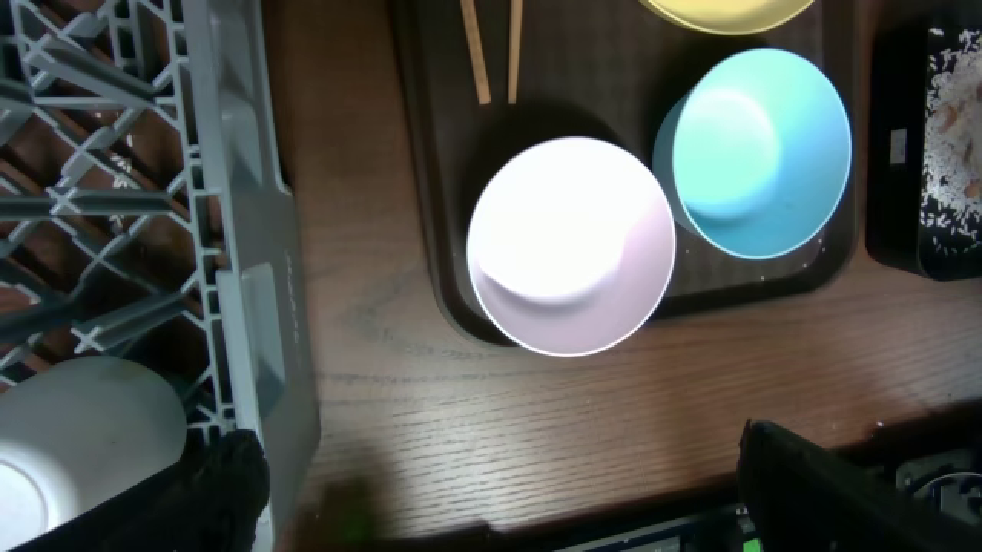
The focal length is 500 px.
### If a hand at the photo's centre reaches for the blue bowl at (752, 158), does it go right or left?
right

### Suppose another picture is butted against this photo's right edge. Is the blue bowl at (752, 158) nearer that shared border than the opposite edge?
yes

